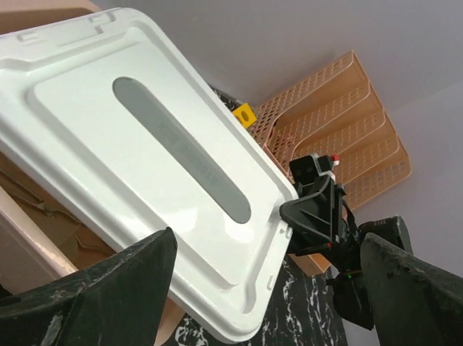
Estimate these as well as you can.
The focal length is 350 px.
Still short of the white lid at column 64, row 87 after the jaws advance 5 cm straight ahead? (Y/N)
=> Y
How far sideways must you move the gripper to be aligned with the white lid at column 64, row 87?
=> Should be 141 mm left.
